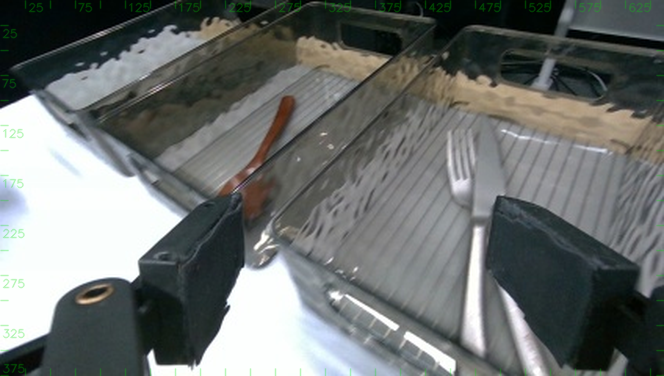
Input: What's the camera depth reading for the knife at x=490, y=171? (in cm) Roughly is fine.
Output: approximately 27 cm
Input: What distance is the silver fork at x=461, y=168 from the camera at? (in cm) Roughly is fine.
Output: approximately 28 cm
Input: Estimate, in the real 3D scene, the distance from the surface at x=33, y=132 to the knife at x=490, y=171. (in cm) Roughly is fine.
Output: approximately 50 cm
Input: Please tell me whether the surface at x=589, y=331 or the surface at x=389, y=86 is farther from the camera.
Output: the surface at x=389, y=86
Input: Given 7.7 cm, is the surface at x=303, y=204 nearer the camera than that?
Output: no
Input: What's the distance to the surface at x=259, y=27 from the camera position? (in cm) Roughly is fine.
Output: approximately 36 cm
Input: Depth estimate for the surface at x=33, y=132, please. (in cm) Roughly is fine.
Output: approximately 40 cm
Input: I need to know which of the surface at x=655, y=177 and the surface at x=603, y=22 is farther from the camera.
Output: the surface at x=603, y=22
